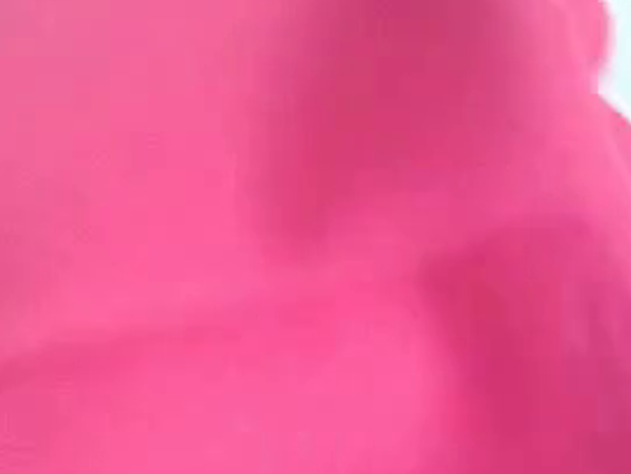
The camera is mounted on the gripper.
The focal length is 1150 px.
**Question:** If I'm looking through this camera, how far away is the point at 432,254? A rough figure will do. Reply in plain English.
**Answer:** Measured from the camera, the point at 432,254 is 10 inches away.

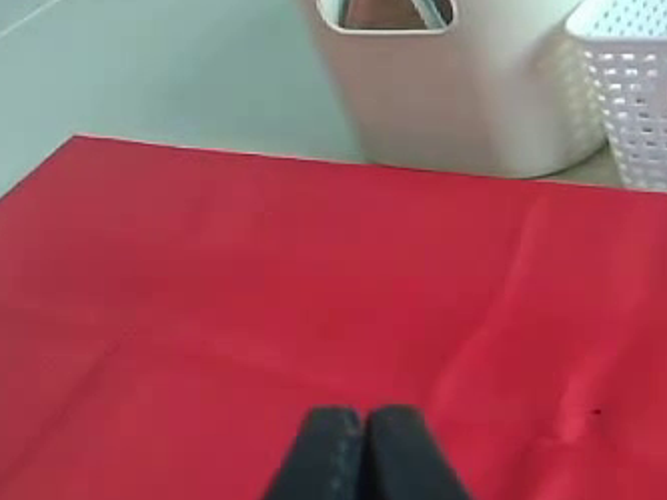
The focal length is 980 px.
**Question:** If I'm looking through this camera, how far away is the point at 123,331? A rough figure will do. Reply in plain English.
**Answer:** Measured from the camera, the point at 123,331 is 19 inches away.

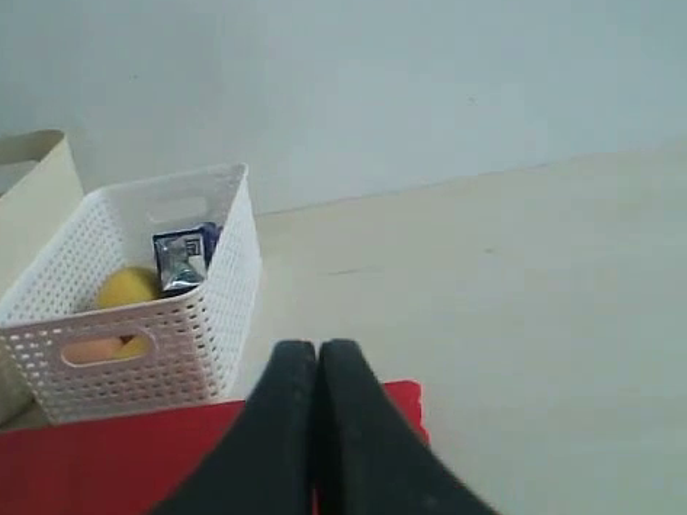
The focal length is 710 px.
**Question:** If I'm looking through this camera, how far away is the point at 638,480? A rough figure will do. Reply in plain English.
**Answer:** Measured from the camera, the point at 638,480 is 14 inches away.

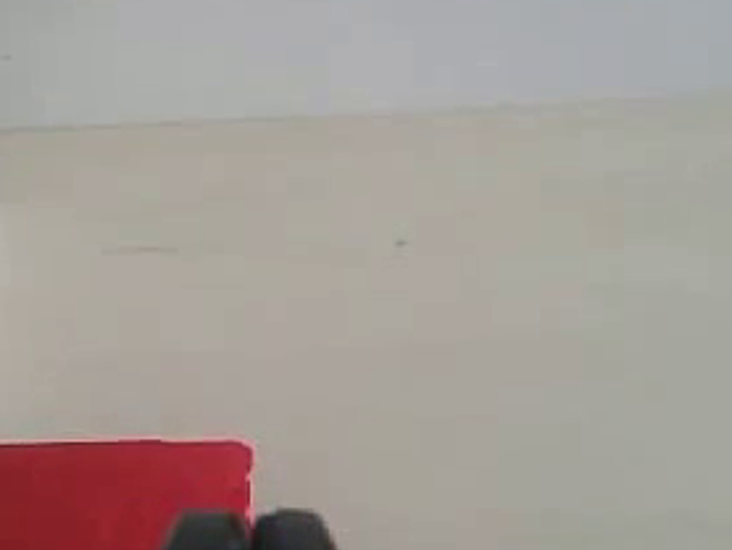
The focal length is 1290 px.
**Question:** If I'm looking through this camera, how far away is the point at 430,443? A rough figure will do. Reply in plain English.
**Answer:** Measured from the camera, the point at 430,443 is 18 inches away.

